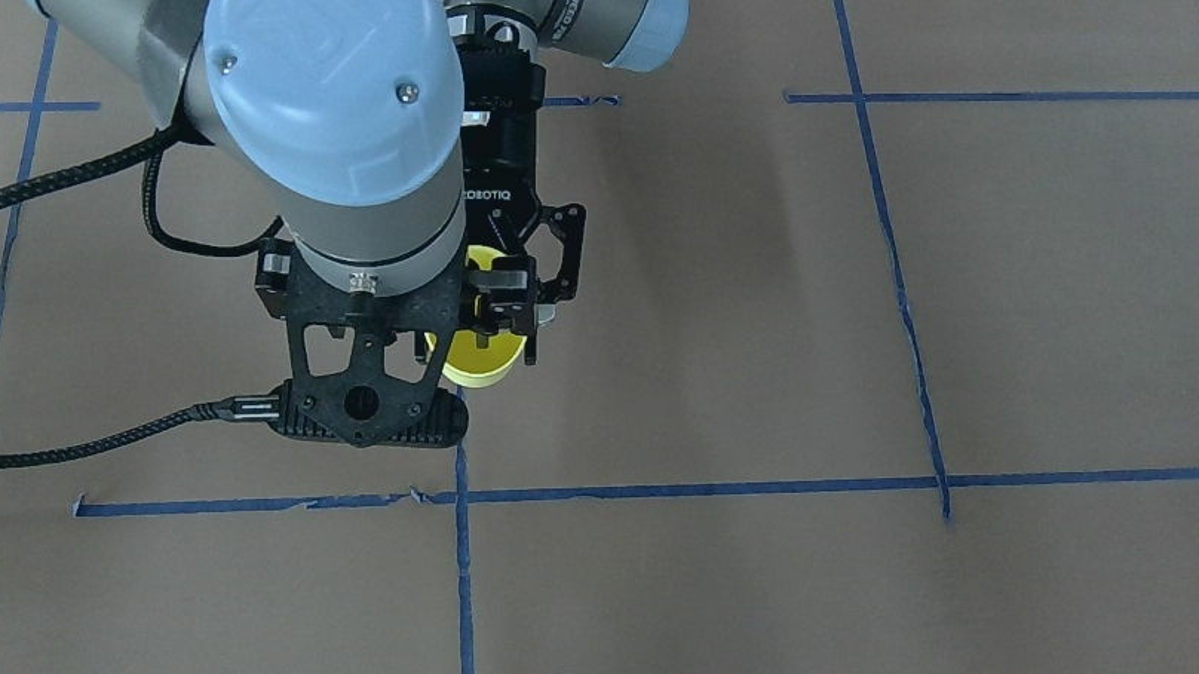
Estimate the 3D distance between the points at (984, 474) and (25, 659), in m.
0.78
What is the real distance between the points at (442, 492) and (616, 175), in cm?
34.9
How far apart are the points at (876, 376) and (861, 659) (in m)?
0.24
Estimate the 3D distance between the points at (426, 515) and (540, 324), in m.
0.23
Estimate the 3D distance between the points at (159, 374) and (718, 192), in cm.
53.0
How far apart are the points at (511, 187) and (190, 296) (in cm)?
36.9
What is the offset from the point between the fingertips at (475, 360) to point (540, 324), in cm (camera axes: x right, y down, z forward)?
4.2, -2.3, -0.4
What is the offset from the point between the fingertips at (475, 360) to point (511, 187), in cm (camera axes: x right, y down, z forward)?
2.3, -11.3, 0.5
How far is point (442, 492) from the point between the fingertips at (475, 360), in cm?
20.3
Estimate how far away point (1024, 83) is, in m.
1.03
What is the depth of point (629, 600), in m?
0.81
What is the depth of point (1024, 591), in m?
0.82
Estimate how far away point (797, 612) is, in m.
0.81
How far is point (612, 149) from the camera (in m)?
0.98
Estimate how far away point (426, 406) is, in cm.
43.9
